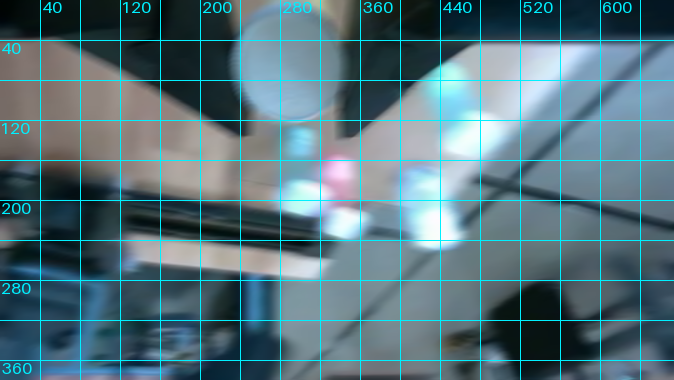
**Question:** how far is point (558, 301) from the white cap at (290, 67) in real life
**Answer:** About 11.2 feet.

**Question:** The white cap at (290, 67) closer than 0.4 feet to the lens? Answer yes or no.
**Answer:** Yes.

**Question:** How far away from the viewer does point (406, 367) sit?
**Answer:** About 13.4 feet.

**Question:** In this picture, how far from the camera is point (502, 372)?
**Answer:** About 12.0 feet.

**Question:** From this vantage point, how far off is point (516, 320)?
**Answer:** About 10.2 feet.

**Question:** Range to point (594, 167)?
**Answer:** About 6.4 feet.

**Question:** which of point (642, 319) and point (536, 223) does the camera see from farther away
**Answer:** Point (642, 319).

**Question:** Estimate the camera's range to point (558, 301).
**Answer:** About 9.7 feet.

